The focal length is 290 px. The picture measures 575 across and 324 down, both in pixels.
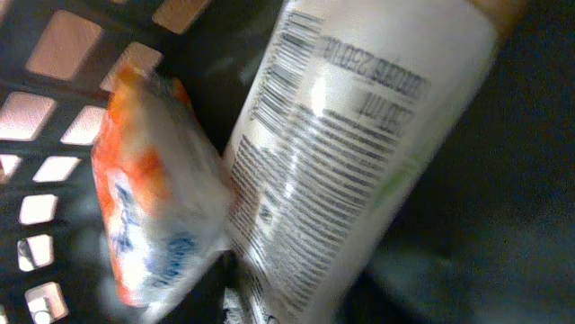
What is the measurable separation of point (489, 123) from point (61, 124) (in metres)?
0.15

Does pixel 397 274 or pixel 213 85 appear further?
pixel 213 85

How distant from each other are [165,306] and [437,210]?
3.88 inches

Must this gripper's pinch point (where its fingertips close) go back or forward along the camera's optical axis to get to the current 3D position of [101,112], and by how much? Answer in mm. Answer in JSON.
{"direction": "forward", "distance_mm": 22}

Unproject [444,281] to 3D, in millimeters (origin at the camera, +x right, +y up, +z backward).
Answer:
(50, -38, -93)

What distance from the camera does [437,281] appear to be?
0.307 feet

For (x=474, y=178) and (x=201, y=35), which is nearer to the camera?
(x=474, y=178)

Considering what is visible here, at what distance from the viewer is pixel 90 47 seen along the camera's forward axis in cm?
9.3

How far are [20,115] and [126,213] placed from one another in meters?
0.05

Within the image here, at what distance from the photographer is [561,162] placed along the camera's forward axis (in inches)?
3.07

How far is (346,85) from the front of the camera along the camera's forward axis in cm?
6.6

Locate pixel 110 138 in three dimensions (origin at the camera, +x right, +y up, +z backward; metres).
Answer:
(-0.059, 0.008, -0.095)

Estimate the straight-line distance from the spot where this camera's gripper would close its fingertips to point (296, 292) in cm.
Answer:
1.9

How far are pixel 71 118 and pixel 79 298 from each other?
0.361ft

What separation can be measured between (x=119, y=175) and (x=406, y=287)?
10.1 cm

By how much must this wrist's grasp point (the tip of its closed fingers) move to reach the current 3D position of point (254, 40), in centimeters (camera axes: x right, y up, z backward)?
(-1.2, 8.1, -1.7)

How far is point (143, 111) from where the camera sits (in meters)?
0.09

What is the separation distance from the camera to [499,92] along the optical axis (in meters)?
0.08

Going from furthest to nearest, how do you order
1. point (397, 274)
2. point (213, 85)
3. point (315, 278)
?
point (213, 85)
point (397, 274)
point (315, 278)

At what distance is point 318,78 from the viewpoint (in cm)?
6.8

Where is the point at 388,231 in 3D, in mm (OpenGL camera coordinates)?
(34, -23, -99)

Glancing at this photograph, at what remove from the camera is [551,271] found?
80mm

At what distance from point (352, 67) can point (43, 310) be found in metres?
0.19

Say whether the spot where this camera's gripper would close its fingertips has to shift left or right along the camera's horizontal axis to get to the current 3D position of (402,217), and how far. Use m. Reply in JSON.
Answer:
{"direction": "right", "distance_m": 0.038}

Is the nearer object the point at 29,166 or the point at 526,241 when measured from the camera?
the point at 526,241

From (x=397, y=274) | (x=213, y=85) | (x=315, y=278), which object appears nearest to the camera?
(x=315, y=278)

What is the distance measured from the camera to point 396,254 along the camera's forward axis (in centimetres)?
9.8
